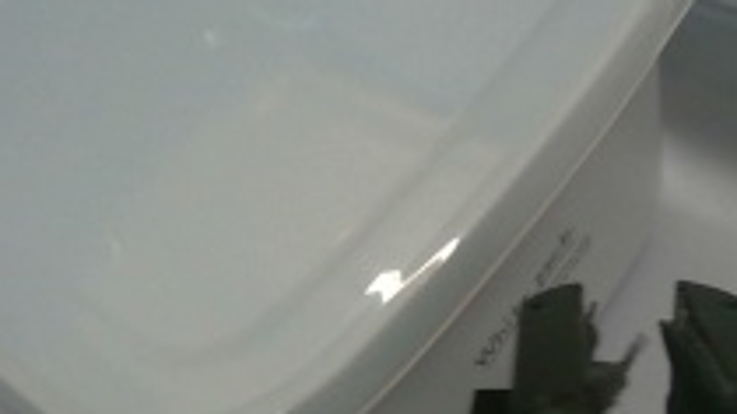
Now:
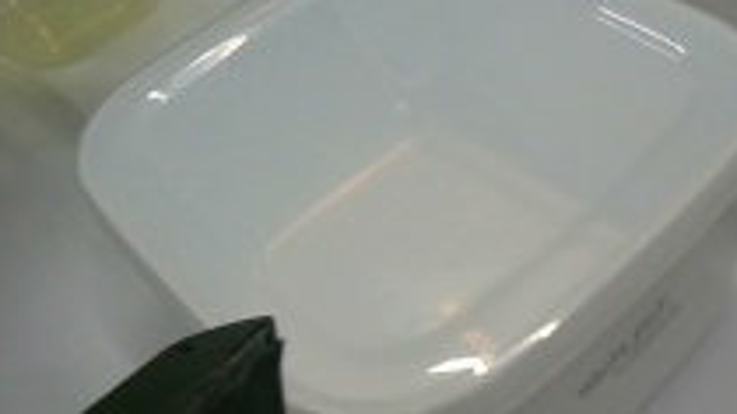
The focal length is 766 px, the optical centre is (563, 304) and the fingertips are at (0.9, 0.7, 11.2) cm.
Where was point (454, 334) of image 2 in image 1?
[303, 311]
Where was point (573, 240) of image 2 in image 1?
[441, 166]
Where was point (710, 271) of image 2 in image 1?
[622, 191]
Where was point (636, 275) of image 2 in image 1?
[521, 203]
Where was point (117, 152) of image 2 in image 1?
out of view
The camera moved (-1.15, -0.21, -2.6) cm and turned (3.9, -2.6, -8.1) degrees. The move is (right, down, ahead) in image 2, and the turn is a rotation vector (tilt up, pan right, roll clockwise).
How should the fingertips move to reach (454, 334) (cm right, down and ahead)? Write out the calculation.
Same point in image 1: (303, 311)
Lens distortion: small
Without the rotation = (303, 311) rotated by (-3.9, 2.6, 8.1) degrees = (339, 329)
Shift in x = 339 - 454 = -115 px
Pixels from centre = 339 - 563 = -224 px
Depth = (focal length · move right - pixels from centre · move ahead) / shift = (766 · (-1.15) - (-224) · (-2.6)) / (-115) = (-880.9 - 582.4) / (-115) = -1463.3 / (-115) = 12.7 cm
Right of the camera = (x - centre x) · depth / focal length = (454 - 563) · 12.7 / 766 = -1.8 cm
Down from the camera = (y - centre y) · depth / focal length = (334 - 304) · 12.7 / 766 = 0.5 cm
From the fingertips = (right, down, depth) - fingertips = (-1.8, 0.5, 12.7) - (0.9, 0.7, 11.2) = (-2.7, -0.2, 1.5) cm
Would closing now pinch that exact spot? maybe
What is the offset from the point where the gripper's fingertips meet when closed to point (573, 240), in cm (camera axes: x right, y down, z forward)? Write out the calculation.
Same point in image 1: (441, 166)
Lens distortion: small
Without the rotation = (441, 166) rotated by (-3.9, 2.6, 8.1) degrees = (494, 207)
Shift in x = 494 - 573 = -79 px
Pixels from centre = 494 - 563 = -69 px
Depth = (focal length · move right - pixels from centre · move ahead) / shift = (766 · (-1.15) - (-69) · (-2.6)) / (-79) = (-880.9 - 179.4) / (-79) = -1060.3 / (-79) = 13.4 cm
Right of the camera = (x - centre x) · depth / focal length = (573 - 563) · 13.4 / 766 = 0.2 cm
Down from the camera = (y - centre y) · depth / focal length = (240 - 304) · 13.4 / 766 = -1.1 cm
From the fingertips = (right, down, depth) - fingertips = (0.2, -1.1, 13.4) - (0.9, 0.7, 11.2) = (-0.7, -1.8, 2.2) cm
Would closing now pinch that exact spot? no
